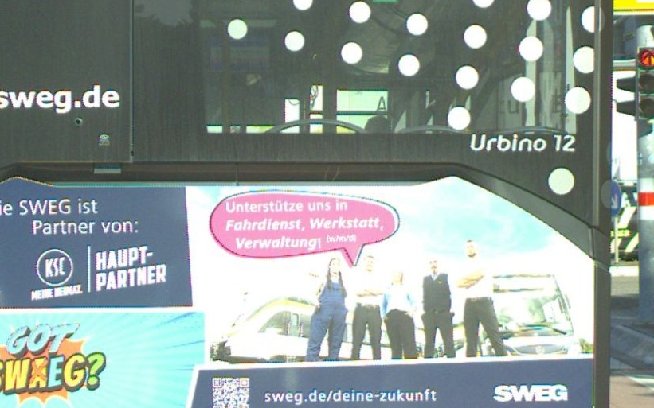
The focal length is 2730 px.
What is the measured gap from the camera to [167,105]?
9035mm

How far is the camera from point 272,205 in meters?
9.28

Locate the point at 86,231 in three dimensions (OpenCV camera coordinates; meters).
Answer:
(-0.80, 0.09, 9.04)

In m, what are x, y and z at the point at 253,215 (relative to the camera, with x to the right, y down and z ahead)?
(-0.25, 0.04, 9.45)

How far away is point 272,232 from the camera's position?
928 centimetres

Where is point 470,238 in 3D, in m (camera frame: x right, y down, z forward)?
(0.47, 0.11, 9.05)

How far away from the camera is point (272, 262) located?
31.1 feet

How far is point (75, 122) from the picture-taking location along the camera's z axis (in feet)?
29.3

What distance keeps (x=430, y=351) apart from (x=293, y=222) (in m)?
0.63

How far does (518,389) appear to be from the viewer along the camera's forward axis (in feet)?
29.9

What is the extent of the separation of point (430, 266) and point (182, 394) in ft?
3.02

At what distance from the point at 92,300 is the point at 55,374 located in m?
0.28

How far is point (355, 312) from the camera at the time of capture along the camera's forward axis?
9026mm

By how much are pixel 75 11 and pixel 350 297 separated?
1304mm

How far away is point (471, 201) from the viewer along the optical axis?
29.8ft

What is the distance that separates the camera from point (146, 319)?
9.05 metres

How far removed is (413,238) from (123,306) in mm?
985

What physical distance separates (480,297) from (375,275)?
36cm
